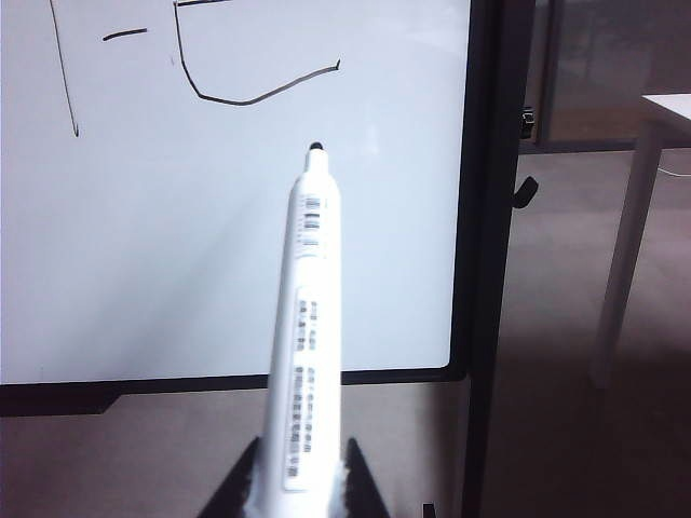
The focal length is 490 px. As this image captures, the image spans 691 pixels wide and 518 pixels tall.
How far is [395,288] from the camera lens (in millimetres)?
422

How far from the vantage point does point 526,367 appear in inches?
57.93

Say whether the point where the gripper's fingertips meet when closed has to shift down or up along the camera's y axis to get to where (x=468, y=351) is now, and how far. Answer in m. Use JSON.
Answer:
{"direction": "down", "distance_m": 0.048}

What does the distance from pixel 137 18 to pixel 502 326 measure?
1.514 metres

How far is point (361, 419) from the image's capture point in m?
1.335

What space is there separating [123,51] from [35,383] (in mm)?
324

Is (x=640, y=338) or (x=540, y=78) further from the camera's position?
(x=540, y=78)

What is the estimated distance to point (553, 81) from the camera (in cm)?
286.5

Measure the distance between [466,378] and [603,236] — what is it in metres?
1.941

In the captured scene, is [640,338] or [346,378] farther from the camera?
[640,338]

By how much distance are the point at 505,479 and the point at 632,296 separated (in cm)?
95.3

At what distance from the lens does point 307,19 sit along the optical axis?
0.322 meters

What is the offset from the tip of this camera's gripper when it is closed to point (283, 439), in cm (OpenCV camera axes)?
(-0.3, -0.5, -0.8)

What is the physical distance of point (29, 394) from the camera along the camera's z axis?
1.510ft

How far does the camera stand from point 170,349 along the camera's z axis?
17.57 inches

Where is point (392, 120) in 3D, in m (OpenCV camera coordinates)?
(0.029, -0.099, 0.354)

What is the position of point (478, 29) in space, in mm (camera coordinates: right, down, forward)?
(83, -150, 324)

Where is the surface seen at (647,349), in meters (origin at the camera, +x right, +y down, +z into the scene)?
(0.907, 0.281, 1.515)

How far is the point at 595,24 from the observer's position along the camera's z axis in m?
2.714

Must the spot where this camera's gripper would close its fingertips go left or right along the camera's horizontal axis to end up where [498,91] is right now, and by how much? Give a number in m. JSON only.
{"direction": "right", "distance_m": 0.107}

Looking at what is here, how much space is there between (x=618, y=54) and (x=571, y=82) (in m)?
0.276

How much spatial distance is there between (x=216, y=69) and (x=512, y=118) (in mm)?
204

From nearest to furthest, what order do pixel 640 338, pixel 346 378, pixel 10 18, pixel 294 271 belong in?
pixel 294 271, pixel 10 18, pixel 346 378, pixel 640 338

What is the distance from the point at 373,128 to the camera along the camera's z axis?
0.356 meters

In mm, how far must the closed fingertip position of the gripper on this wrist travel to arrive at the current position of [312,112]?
291

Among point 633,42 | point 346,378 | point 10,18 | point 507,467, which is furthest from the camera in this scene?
point 633,42

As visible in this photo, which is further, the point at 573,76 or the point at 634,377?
the point at 573,76
